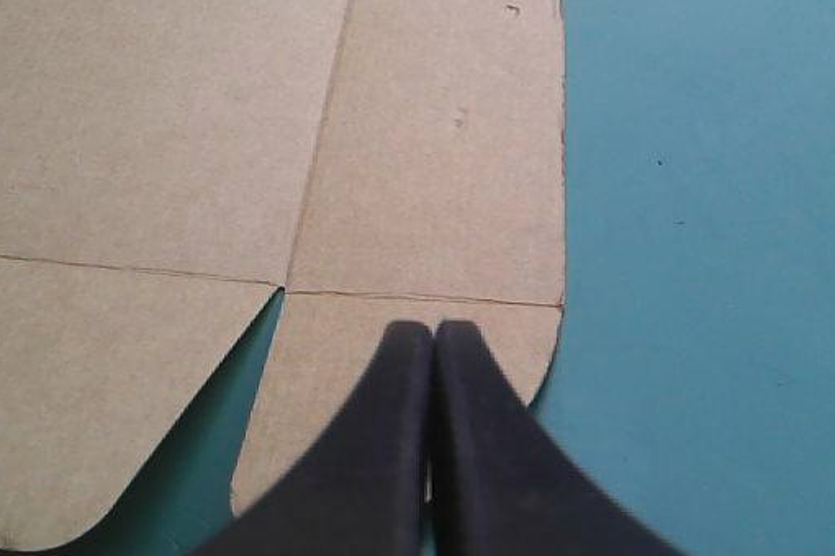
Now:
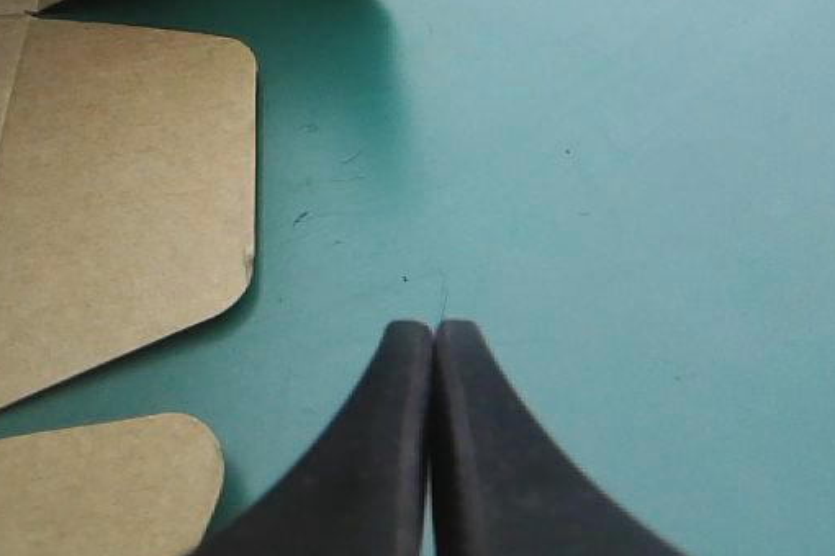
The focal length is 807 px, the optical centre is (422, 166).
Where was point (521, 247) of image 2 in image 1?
[615, 255]
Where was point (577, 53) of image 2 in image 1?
[666, 68]
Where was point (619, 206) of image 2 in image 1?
[714, 216]
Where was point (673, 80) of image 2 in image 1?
[766, 93]
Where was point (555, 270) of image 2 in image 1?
[651, 277]
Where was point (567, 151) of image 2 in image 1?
[659, 162]
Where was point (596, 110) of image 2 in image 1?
[687, 122]
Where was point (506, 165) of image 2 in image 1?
[598, 177]
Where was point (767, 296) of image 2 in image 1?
out of view
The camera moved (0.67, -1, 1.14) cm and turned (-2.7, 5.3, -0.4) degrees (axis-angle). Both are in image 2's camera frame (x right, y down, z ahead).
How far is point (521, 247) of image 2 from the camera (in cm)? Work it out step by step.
Same point in image 1: (615, 255)
Lens distortion: small
Without the rotation = (615, 255) rotated by (2.7, -5.3, 0.4) degrees = (536, 216)
Parallax in y = 216 - 247 = -31 px
Pixels from centre = 216 - 166 = 50 px
Depth = (focal length * move down - pixels from centre * move ahead) / parallax = (807 * (-1) - 50 * 1.14) / (-31) = (-807 - 57) / (-31) = -864 / (-31) = 27.9 cm
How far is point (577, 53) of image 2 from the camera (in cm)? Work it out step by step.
Same point in image 1: (666, 68)
Lens distortion: small
Without the rotation = (666, 68) rotated by (2.7, -5.3, 0.4) degrees = (589, 33)
Parallax in y = 33 - 53 = -20 px
Pixels from centre = 33 - 166 = -133 px
Depth = (focal length * move down - pixels from centre * move ahead) / parallax = (807 * (-1) - (-133) * 1.14) / (-20) = (-807 - (-151.62)) / (-20) = -655.38 / (-20) = 32.8 cm
